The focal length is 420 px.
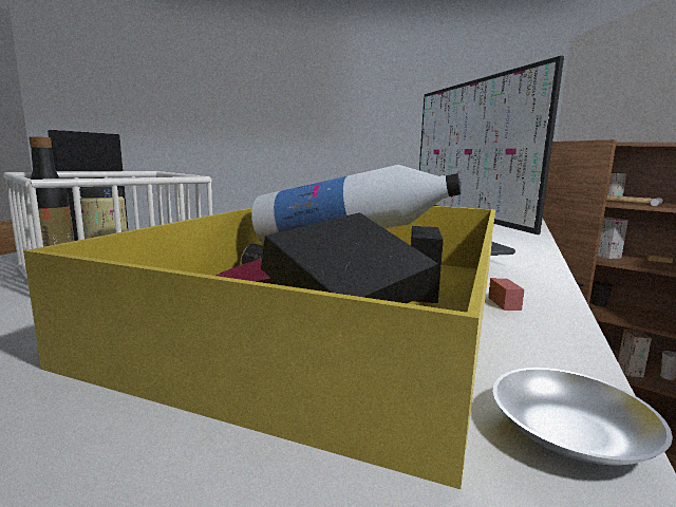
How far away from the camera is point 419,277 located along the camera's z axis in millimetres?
373

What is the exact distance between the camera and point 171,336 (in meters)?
0.341

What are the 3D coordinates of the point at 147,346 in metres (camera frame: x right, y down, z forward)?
(-0.161, 0.079, 0.354)

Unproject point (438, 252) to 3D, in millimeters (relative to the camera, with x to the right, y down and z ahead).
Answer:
(145, -1, 603)

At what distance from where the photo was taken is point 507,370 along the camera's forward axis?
1.424 ft

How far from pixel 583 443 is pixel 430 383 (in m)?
0.149

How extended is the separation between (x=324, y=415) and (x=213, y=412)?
10.0 centimetres

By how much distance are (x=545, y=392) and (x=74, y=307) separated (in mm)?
430

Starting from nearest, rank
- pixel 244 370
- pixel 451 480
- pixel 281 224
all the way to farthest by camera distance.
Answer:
pixel 451 480 < pixel 244 370 < pixel 281 224

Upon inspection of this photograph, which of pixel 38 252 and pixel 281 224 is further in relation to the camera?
pixel 281 224

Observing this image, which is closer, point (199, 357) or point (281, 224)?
point (199, 357)

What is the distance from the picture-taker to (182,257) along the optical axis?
1.885 ft

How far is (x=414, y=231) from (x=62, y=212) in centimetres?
59.7

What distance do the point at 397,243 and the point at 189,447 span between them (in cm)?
24.4

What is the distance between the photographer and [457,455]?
0.891ft

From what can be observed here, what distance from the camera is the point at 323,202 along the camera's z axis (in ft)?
2.000

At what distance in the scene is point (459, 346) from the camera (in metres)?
0.256

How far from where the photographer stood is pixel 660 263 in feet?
5.717

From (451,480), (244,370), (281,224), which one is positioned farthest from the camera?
(281,224)

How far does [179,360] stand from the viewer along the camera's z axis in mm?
344

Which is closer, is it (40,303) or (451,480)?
(451,480)

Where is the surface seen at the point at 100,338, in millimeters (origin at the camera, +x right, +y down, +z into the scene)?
(-211, 75, 372)

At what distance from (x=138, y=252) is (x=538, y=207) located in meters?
0.683
